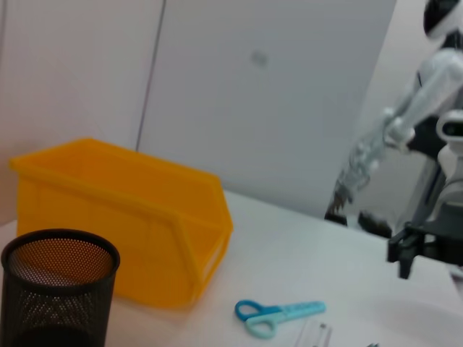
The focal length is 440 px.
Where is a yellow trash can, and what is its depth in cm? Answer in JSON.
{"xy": [124, 217], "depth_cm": 42.2}
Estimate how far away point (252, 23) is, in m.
0.774
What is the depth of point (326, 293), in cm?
55.9
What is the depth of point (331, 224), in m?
0.788
